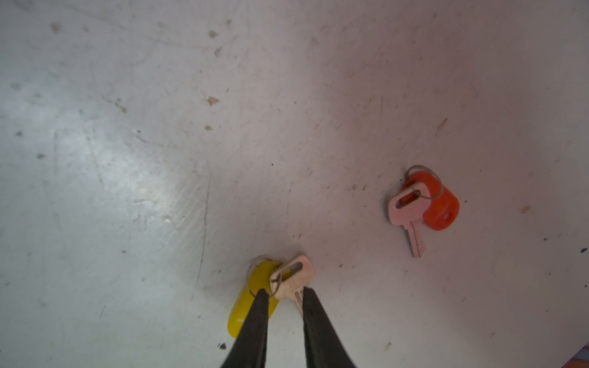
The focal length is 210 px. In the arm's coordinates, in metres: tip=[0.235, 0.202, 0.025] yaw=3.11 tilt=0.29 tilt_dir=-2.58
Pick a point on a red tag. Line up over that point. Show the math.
Red tag: at (442, 212)
Spot straight below the gripper: (275, 281)
Error right in the picture ≈ 0.102 m
Error up in the picture ≈ 0.024 m
Picture right, in the arm's axes = (cos(yaw), sin(yaw)) = (cos(3.11), sin(3.11)) = (-1.000, 0.032)
Picture up, in the arm's axes = (-sin(yaw), cos(yaw)) = (-0.032, -1.000)
Move = error right × picture right + error up × picture up = 0.102 × (-1.000, 0.032) + 0.024 × (-0.032, -1.000) = (-0.103, -0.021) m
New position = tip + move = (0.235, 0.202) + (-0.103, -0.021) = (0.132, 0.181) m
Distance to move = √((-0.103)² + (-0.021)²) = 0.105 m
Lined up to begin with (within 0.02 m)? 0.105 ≥ 0.02, so no
